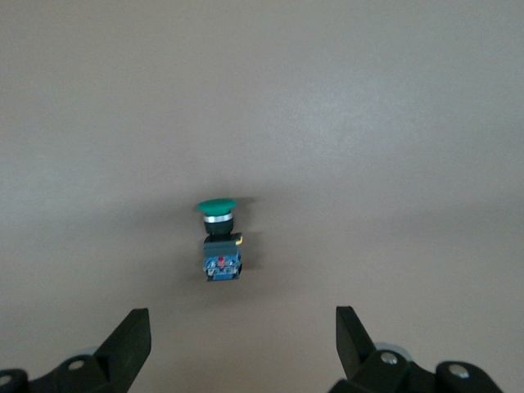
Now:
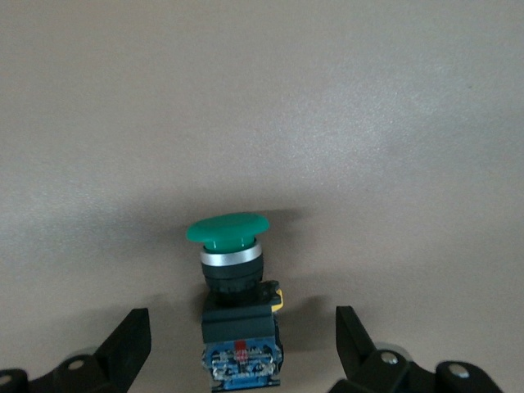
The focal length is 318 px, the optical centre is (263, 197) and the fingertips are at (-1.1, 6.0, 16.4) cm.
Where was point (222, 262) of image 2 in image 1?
[213, 220]
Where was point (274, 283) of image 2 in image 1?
[239, 233]
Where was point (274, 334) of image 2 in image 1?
[237, 254]
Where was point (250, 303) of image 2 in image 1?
[226, 239]
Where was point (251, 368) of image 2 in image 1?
[225, 270]
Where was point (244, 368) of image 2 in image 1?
[222, 270]
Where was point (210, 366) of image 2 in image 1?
[206, 269]
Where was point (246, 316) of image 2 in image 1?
[224, 246]
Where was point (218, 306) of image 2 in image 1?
[210, 240]
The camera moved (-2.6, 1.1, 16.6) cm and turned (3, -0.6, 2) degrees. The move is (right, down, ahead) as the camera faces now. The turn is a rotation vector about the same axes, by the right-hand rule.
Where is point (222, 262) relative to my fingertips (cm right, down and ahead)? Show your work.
Match in image 1: (213, 220)
Lens distortion: small
Without the rotation = (213, 220) rotated by (-3, 0.6, -2) degrees = (217, 238)
Parallax in y = 238 - 262 = -24 px
Pixels from centre = 238 - 197 = 41 px
Depth = (focal length * move down - pixels from centre * move ahead) / parallax = (318 * 1.1 - 41 * 16.6) / (-24) = (349.8 - 680.6) / (-24) = -330.8 / (-24) = 13.8 cm
Right of the camera = (x - centre x) * depth / focal length = (222 - 263) * 13.8 / 318 = -1.8 cm
Down from the camera = (y - centre y) * depth / focal length = (262 - 197) * 13.8 / 318 = 2.8 cm
Offset = (right, down, depth) - fingertips = (-1.8, 2.8, 13.8) - (-1.1, 6.0, 16.4) = (-0.7, -3.2, -2.6) cm
Between the fingers? no
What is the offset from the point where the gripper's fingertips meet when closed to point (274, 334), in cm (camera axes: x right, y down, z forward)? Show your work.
Match in image 1: (237, 254)
Lens distortion: small
Without the rotation = (237, 254) rotated by (-3, 0.6, -2) degrees = (242, 272)
Parallax in y = 272 - 334 = -62 px
Pixels from centre = 272 - 197 = 75 px
Depth = (focal length * move down - pixels from centre * move ahead) / parallax = (318 * 1.1 - 75 * 16.6) / (-62) = (349.8 - 1245) / (-62) = -895.2 / (-62) = 14.4 cm
Right of the camera = (x - centre x) * depth / focal length = (274 - 263) * 14.4 / 318 = 0.5 cm
Down from the camera = (y - centre y) * depth / focal length = (334 - 197) * 14.4 / 318 = 6.2 cm
Offset = (right, down, depth) - fingertips = (0.5, 6.2, 14.4) - (-1.1, 6.0, 16.4) = (1.6, 0.2, -2.0) cm
Between the fingers? yes
